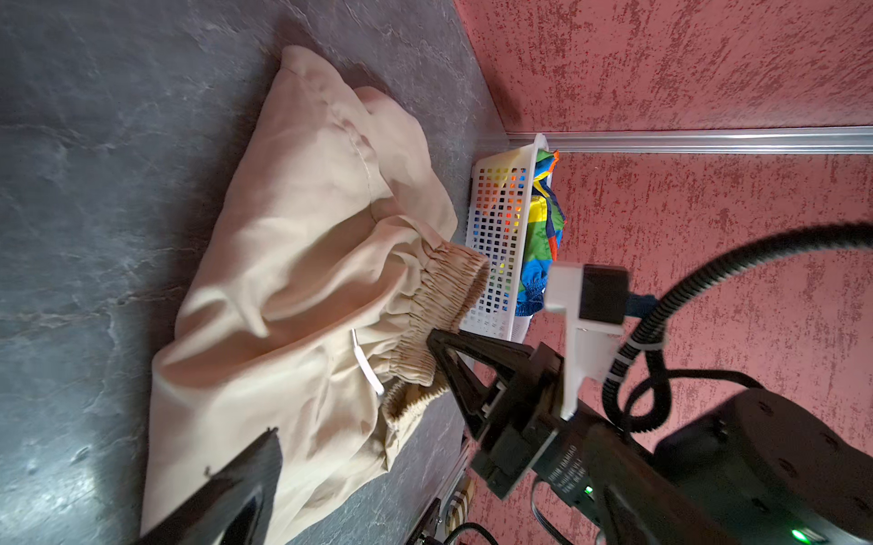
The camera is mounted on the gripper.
For alignment with the white perforated plastic basket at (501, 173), is a rightward move of the end effector required?
Answer: yes
What is the projected distance from the fingertips to the white perforated plastic basket along the approach direction? Roughly is fine.
Answer: 17 in
